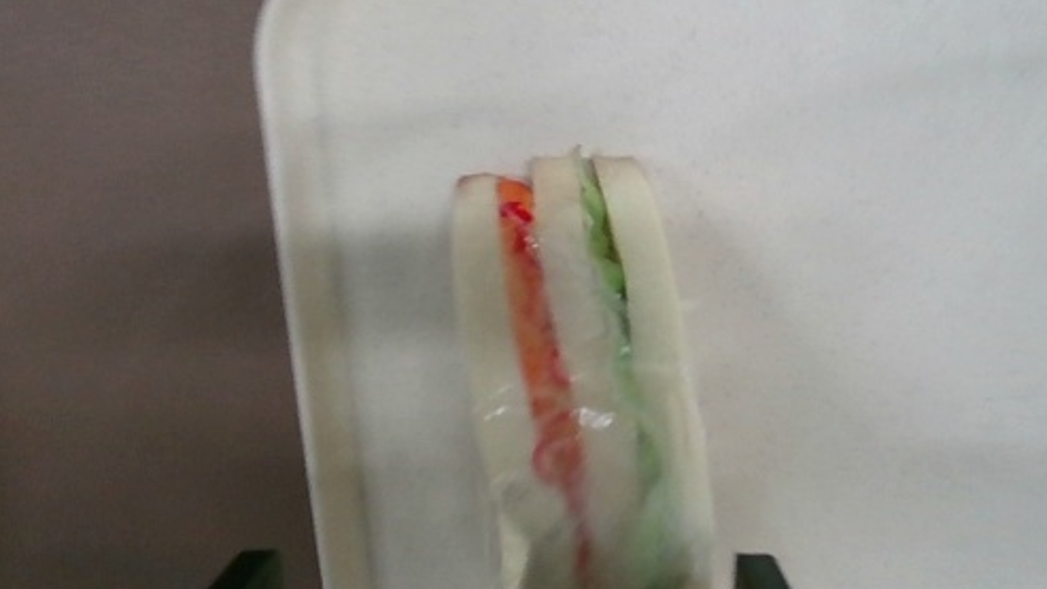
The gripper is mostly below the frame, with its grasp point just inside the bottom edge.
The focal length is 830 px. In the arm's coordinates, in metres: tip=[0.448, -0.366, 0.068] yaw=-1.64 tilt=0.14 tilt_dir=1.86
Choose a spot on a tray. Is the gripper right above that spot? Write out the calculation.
Tray: at (935, 124)
Going straight down, the gripper lands at: (514, 570)
Offset right in the picture ≈ 0.094 m
Offset up in the picture ≈ 0.087 m
Picture right, in the arm's axes = (cos(yaw), sin(yaw)) = (cos(-1.64), sin(-1.64)) = (-0.069, -0.998)
Picture up, in the arm's axes = (-sin(yaw), cos(yaw)) = (0.998, -0.069)
Move = offset right * picture right + offset up * picture up = 0.094 * (-0.069, -0.998) + 0.087 * (0.998, -0.069) = (0.080, -0.100) m
Goal = tip + move = (0.448, -0.366) + (0.080, -0.100) = (0.528, -0.466) m
Distance to move = sqrt(0.080^2 + (-0.100)^2) = 0.128 m
Lined up (within 0.02 m)? 0.128 >= 0.02, so no
